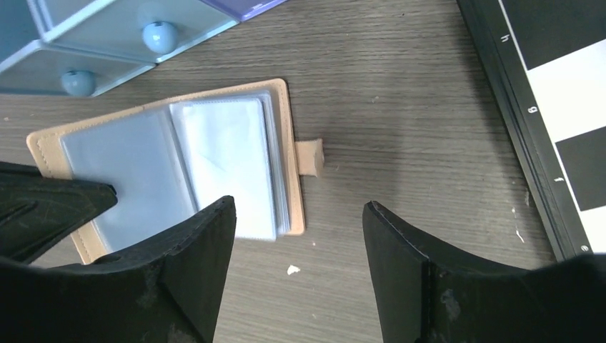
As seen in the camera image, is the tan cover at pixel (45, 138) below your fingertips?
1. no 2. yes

1

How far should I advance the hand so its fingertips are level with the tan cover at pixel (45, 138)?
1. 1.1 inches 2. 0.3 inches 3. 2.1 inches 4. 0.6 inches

1

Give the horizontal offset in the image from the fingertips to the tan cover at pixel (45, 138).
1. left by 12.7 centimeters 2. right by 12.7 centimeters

1

